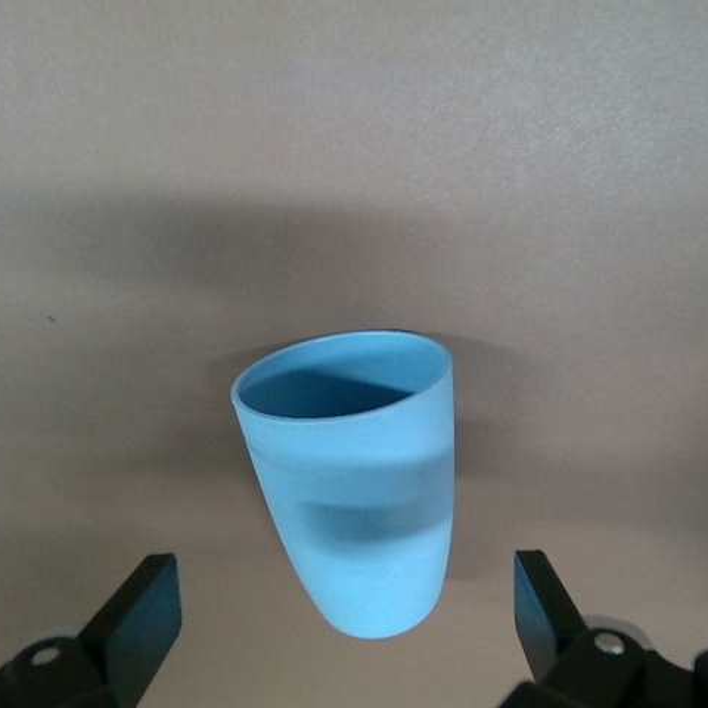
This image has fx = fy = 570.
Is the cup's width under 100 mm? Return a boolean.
true
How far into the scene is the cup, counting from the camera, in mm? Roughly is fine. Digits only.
200
